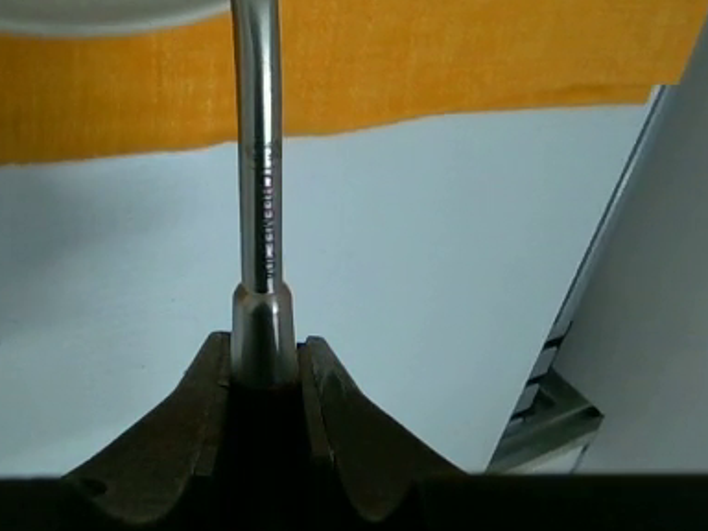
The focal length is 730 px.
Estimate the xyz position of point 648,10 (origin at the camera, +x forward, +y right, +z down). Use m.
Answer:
(0.235, 0.092, -0.081)

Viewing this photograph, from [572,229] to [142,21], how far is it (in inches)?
9.04

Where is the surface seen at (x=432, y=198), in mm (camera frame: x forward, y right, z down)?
(247, 26, -23)

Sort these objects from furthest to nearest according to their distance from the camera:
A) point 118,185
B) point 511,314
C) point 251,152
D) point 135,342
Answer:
point 511,314 → point 135,342 → point 118,185 → point 251,152

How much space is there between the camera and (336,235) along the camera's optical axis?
231 mm

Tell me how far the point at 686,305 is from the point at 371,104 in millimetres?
246

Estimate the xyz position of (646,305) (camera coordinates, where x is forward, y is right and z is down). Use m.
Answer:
(0.389, 0.149, 0.020)

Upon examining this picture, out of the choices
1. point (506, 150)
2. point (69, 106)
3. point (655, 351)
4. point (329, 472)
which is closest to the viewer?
point (329, 472)

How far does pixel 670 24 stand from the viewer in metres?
0.243

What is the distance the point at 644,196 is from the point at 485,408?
0.423 feet

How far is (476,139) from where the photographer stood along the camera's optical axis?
0.792 ft

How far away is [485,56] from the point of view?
21.0 cm

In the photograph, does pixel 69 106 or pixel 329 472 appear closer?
pixel 329 472

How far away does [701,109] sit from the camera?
0.331 metres

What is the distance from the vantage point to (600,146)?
28.6 centimetres

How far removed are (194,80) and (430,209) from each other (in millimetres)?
110

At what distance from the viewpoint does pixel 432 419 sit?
1.130 feet

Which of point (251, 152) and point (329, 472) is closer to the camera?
point (329, 472)

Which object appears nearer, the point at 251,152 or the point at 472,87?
the point at 251,152

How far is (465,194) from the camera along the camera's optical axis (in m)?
0.256

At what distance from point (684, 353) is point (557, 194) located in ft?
0.476

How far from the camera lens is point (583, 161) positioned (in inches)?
11.26

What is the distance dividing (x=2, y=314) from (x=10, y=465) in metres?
0.060
